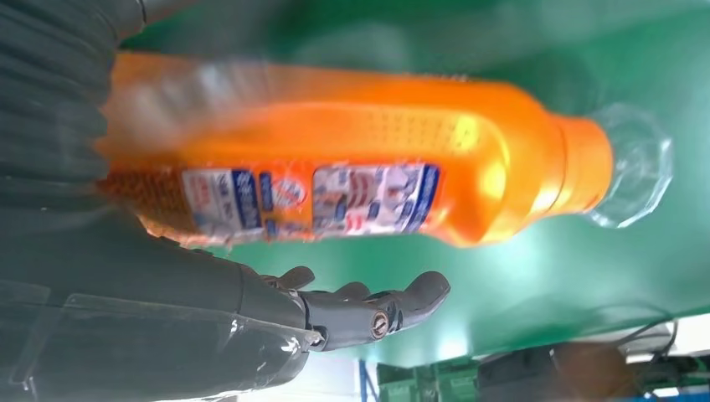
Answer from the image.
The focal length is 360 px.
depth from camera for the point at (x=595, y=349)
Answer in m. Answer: 0.742 meters
